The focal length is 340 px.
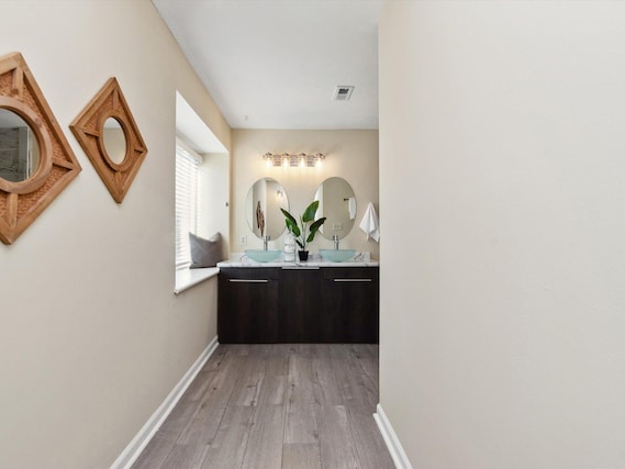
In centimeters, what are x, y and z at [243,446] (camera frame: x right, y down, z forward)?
(-39, 118, 186)

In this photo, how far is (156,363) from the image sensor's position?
6.73 feet

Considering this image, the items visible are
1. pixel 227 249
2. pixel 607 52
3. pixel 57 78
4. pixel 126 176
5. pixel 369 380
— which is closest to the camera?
pixel 607 52

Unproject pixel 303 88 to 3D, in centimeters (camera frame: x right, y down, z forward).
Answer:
(-9, -136, 312)

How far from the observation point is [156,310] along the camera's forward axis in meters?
2.05

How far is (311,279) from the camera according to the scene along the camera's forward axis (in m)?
3.66

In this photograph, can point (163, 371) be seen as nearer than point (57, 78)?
No

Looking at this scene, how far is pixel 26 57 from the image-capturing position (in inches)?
41.8

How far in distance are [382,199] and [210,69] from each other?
1.85 metres

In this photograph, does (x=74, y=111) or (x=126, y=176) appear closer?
(x=74, y=111)

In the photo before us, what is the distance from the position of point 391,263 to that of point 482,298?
0.93 metres

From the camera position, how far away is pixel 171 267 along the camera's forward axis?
2.30 meters

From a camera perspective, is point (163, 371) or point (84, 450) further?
point (163, 371)

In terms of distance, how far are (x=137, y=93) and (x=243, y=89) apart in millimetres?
1471

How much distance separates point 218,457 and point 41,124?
5.69 feet

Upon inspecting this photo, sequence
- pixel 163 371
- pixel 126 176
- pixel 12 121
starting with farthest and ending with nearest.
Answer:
pixel 163 371 → pixel 126 176 → pixel 12 121

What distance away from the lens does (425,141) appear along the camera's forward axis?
138cm

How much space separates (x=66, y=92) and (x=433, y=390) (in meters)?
1.81

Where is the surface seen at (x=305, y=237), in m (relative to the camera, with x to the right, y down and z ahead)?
(-0.09, 0.04, 4.24)

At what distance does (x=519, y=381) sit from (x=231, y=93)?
3.22 meters

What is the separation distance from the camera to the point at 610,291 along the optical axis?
1.89 ft

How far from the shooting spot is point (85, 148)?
136 centimetres

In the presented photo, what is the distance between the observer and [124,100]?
164cm
